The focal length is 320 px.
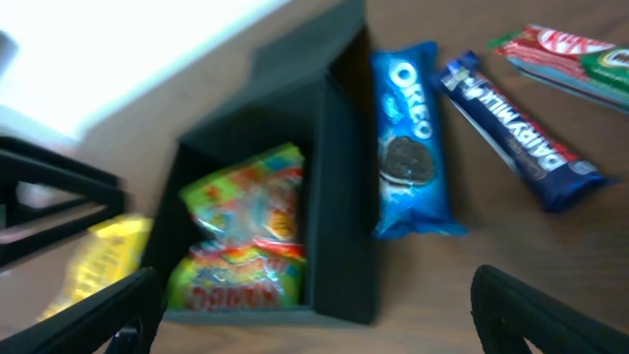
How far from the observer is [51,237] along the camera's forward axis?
0.538 ft

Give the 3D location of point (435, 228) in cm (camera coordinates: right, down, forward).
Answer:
(7.8, 3.3, 20.0)

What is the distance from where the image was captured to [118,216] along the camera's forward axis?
185 mm

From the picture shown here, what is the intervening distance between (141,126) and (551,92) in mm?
724

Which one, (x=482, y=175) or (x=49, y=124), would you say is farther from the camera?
(x=49, y=124)

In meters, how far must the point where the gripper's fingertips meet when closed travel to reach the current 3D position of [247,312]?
0.11

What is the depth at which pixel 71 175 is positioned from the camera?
168mm

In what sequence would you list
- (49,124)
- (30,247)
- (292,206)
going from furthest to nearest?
1. (49,124)
2. (292,206)
3. (30,247)

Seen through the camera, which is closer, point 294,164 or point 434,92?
point 434,92

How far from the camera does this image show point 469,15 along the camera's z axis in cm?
29.8

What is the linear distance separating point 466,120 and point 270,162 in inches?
7.22

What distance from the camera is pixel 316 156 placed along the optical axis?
8.60 inches

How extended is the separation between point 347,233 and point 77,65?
2.869 ft

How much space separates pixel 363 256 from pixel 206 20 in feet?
1.95

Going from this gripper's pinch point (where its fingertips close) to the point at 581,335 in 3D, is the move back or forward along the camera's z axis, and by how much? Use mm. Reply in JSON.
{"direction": "back", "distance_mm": 37}

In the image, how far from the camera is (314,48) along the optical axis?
42.6 centimetres

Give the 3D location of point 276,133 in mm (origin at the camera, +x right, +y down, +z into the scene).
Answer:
(-36, -44, 331)

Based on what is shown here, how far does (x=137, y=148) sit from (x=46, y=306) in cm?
31.9

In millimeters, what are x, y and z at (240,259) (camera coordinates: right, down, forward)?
(-66, 77, 295)

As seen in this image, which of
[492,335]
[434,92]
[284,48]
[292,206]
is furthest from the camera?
[284,48]

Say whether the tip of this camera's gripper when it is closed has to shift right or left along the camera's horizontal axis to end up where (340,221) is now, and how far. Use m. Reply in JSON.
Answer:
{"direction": "right", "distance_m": 0.020}

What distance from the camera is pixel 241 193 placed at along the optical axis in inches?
12.93

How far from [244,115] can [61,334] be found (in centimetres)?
26.7

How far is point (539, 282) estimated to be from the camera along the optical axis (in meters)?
0.18

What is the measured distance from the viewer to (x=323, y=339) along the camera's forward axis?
0.24 meters

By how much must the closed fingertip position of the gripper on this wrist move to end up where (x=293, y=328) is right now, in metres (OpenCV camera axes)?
(-0.014, 0.089, 0.162)

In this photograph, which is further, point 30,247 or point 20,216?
point 20,216
